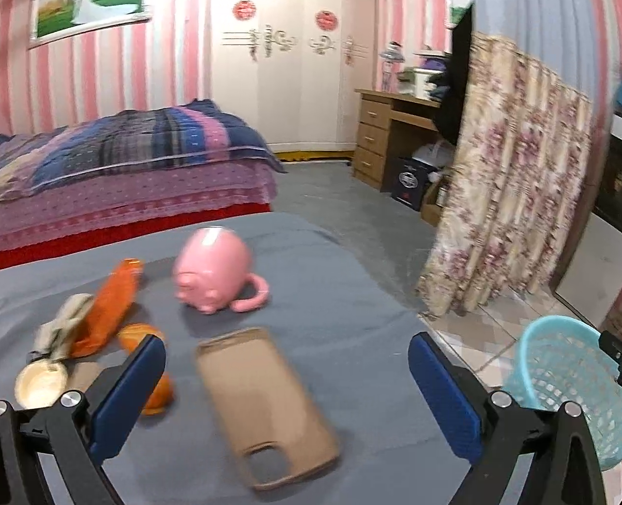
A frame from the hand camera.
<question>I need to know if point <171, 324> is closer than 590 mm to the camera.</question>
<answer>yes</answer>
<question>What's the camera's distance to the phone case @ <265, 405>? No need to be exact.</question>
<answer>The phone case @ <265, 405> sits about 220 mm away.</answer>
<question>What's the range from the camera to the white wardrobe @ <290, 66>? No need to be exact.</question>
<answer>2234 mm or so.</answer>
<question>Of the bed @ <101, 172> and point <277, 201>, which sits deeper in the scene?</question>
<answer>Point <277, 201>, I'd say.</answer>
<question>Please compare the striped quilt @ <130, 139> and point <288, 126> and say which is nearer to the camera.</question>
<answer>the striped quilt @ <130, 139></answer>
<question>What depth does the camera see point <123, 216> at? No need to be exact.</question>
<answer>1004 mm from the camera.</answer>
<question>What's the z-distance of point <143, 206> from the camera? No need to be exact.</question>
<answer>1025 mm from the camera.</answer>
